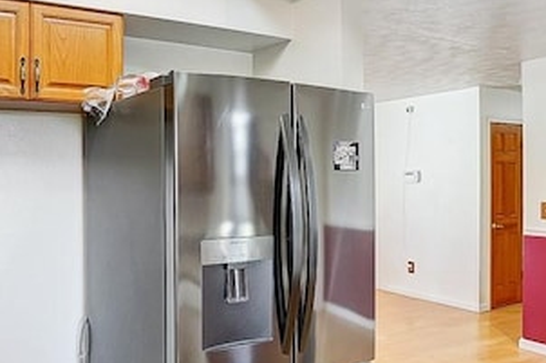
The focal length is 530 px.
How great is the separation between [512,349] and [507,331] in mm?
570

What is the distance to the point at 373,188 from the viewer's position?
87.1 inches

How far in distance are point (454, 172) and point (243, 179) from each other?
4983 millimetres

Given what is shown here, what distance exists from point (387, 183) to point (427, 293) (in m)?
1.44

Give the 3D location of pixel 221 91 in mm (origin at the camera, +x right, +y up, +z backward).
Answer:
(-173, 288, -1728)

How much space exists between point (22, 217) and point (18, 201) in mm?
73

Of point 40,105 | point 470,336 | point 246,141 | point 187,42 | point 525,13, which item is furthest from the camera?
point 470,336

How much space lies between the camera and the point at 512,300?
648 cm

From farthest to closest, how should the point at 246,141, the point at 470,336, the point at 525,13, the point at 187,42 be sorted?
the point at 470,336 > the point at 525,13 > the point at 187,42 > the point at 246,141

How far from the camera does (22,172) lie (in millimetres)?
2184

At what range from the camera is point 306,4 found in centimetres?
263

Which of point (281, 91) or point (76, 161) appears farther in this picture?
point (76, 161)

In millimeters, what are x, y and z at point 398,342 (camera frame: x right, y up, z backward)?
(1074, -1428, -4884)

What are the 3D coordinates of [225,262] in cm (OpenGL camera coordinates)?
(-16, -27, -172)

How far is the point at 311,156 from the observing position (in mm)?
1945

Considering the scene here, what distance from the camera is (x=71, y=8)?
2068 millimetres

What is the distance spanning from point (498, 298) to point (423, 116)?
7.24ft

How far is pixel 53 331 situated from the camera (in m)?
2.24

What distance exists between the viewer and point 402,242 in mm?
6916

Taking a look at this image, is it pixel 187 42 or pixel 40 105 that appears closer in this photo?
pixel 40 105

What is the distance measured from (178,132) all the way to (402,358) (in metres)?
3.48

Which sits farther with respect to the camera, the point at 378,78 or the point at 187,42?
the point at 378,78

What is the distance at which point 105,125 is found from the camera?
209cm
